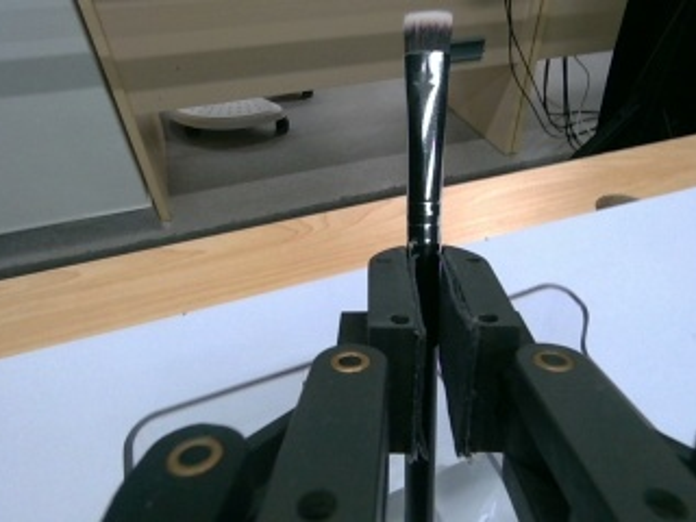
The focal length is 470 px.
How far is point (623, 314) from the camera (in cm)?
27.6
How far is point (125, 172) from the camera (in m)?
1.22
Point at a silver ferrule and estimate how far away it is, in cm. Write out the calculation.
Position in the image: (425, 64)
Edge pixels: (427, 53), (427, 253)
Size in the image = 253 - 53 = 200 px
True size ~ 4.1 cm
Depth = focal length * true size / size in the image = 470 * 4.1 / 200 = 9.6 cm
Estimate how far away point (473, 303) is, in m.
0.08
